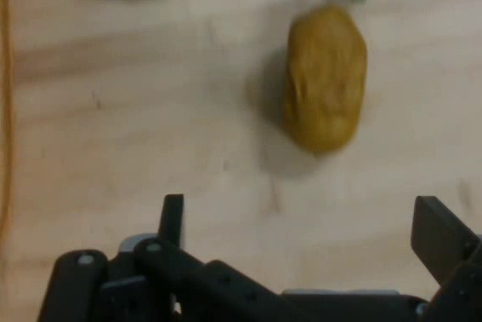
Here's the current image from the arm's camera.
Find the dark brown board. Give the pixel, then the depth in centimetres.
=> dark brown board not found
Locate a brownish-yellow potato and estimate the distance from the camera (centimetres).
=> (325, 78), 30.7 cm
